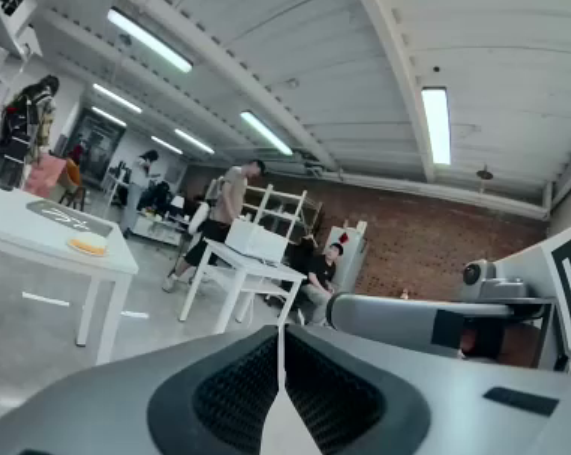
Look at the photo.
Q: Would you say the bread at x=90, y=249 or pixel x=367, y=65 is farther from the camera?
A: pixel x=367, y=65
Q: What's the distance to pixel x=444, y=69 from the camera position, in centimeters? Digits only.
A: 153
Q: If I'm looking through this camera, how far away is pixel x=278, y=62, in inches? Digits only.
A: 92
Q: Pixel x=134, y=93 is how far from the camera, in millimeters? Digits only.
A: 4335
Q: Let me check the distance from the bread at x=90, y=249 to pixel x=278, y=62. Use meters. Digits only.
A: 2.75
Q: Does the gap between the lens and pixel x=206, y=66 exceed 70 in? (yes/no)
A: Yes
